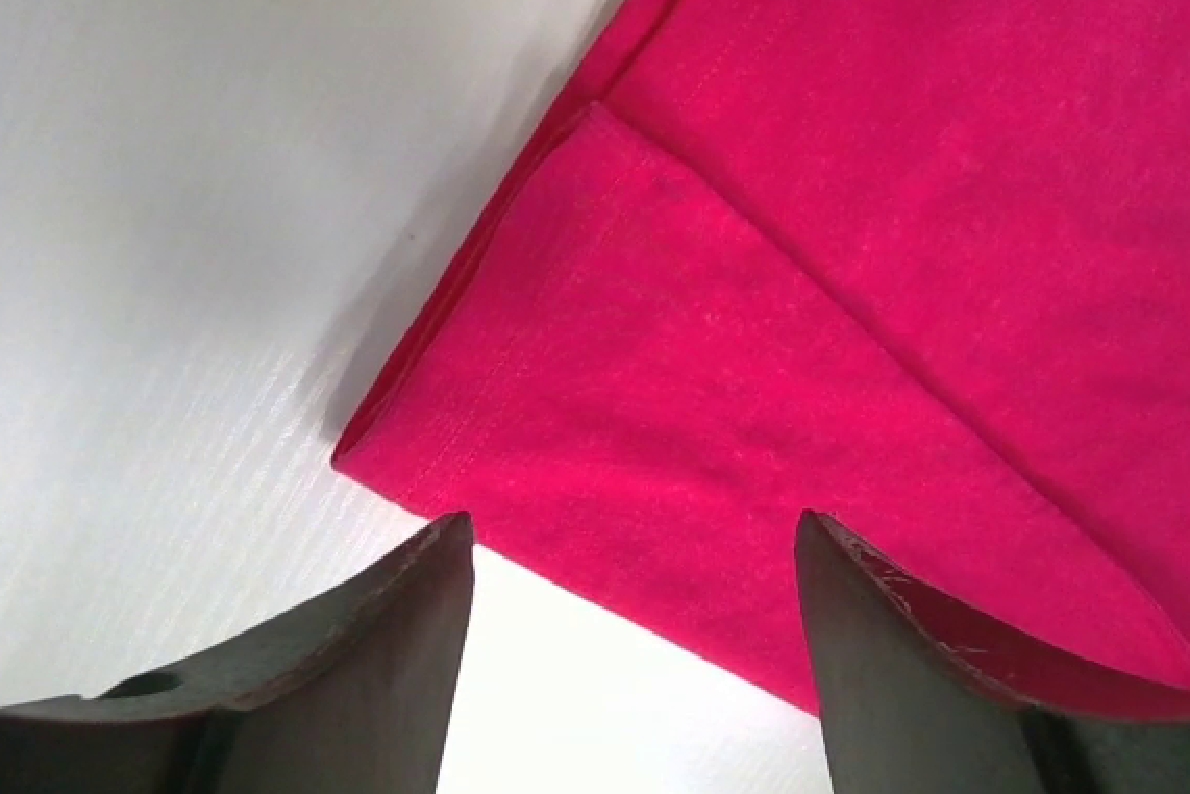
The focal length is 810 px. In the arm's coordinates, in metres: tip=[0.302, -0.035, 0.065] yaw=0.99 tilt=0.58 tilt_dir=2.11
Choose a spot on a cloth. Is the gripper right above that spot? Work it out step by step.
Cloth: pixel (897, 230)
Where the gripper would land: (570, 434)
Error right in the image ≈ 0.085 m
Error up in the image ≈ 0.045 m
Image right, in the arm's axes = (cos(yaw), sin(yaw)) = (cos(0.99), sin(0.99)) = (0.549, 0.836)
Image up, in the arm's axes = (-sin(yaw), cos(yaw)) = (-0.836, 0.549)
Move = error right × image right + error up × image up = 0.085 × (0.549, 0.836) + 0.045 × (-0.836, 0.549) = (0.009, 0.096) m
Target = tip + move = (0.302, -0.035) + (0.009, 0.096) = (0.311, 0.061) m
Distance to move = √(0.009² + 0.096²) = 0.096 m
Lined up (within 0.02 m)? 0.096 ≥ 0.02, so no
